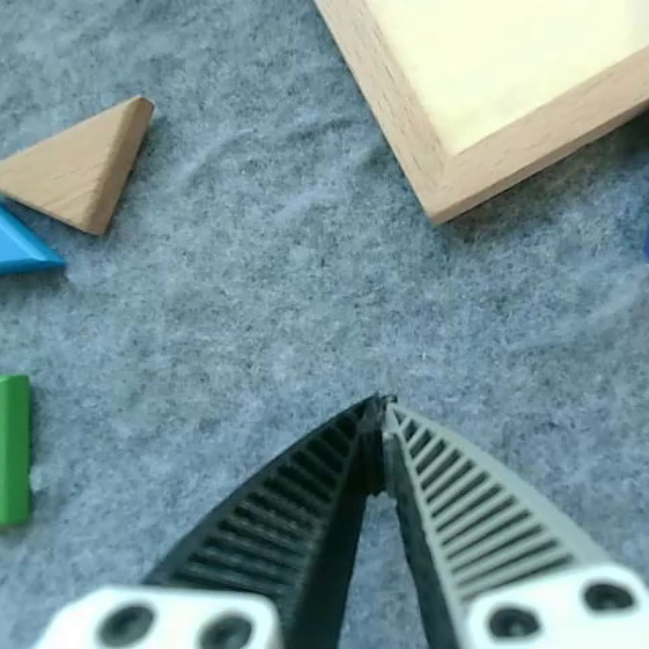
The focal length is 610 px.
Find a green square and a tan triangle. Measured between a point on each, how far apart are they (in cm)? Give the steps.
Green square: at (4, 392), depth ≈ 14.3 cm
Tan triangle: at (70, 176), depth ≈ 14.2 cm
Difference across the image ≈ 5.3 cm
Depth difference = 14.3 - 14.2 = 0.1 cm
Straight-line distance = √(difference across the image² + depth difference²) = √(5.3² + 0.1²) = 5.3 cm
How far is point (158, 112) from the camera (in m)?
0.149
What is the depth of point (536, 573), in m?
0.081
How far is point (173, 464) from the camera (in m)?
0.143
